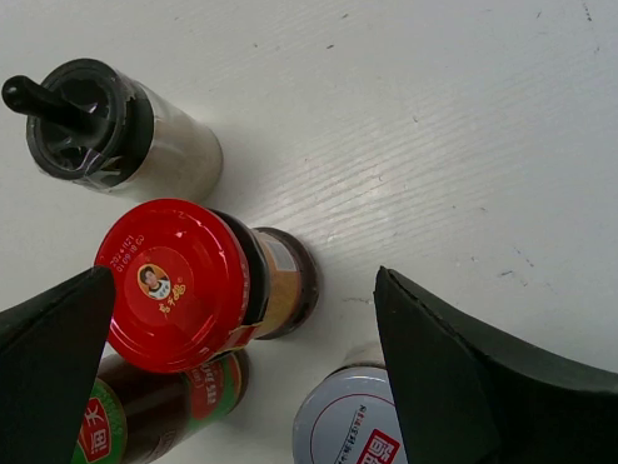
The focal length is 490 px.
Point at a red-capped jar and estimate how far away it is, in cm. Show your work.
Location: (207, 283)
Edges: (195, 206), (221, 351)
Apparent size = √((221 - 195)² + (351 - 206)²) = 147 px
Physical size ≈ 5.4 cm
Depth = focal length · physical size / apparent size = 490 · 5.4 / 147 = 18.0 cm
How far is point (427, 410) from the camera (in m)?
0.106
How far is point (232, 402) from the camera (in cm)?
28.6
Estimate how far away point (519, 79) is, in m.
0.274
